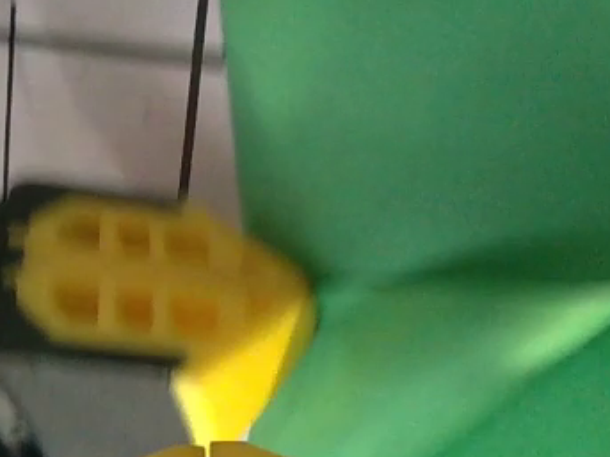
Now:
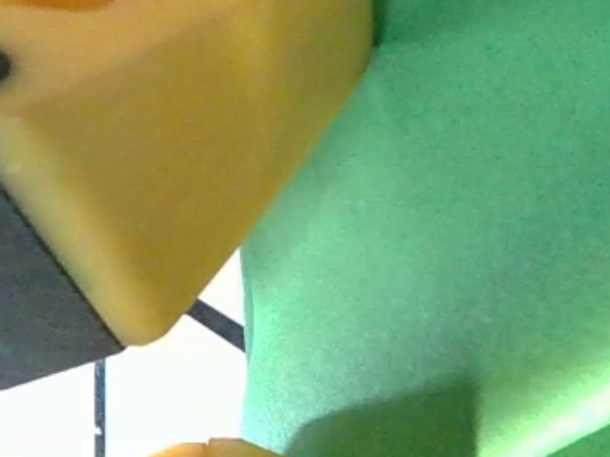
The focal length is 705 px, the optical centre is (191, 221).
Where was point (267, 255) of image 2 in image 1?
[264, 419]
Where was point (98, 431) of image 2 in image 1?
out of view
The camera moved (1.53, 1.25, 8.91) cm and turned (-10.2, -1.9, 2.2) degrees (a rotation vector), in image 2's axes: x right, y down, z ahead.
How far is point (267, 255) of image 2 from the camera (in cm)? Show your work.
Same point in image 1: (264, 419)
Lens distortion: small
With the camera's turn undone = (264, 419) rotated by (10.2, 1.9, -2.2) degrees = (290, 286)
Disparity in y = 286 − 255 = 31 px
Pixels from centre = 286 − 221 = 65 px
Depth = (focal length × move down − pixels from centre × move ahead) ÷ disparity = (705 × 1.25 − 65 × 8.91) ÷ 31 = (881.25 − 579.15) ÷ 31 = 302.1 ÷ 31 = 9.7 cm
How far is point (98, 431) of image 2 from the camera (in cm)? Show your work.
Same point in image 1: out of view, so can't triangulate
Depth ≈ 14.3 cm
